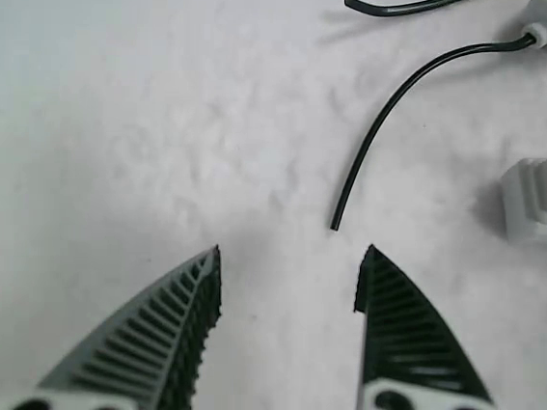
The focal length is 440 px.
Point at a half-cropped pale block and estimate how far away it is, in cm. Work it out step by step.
Location: (530, 200)
Edges: (527, 158), (527, 241)
Size in the image = 241 − 158 = 83 px
Physical size ≈ 2.8 cm
Depth = focal length × physical size ÷ size in the image = 440 × 2.8 ÷ 83 = 14.8 cm
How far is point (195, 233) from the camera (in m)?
0.173
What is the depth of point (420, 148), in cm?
17.0
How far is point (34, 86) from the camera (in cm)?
20.7
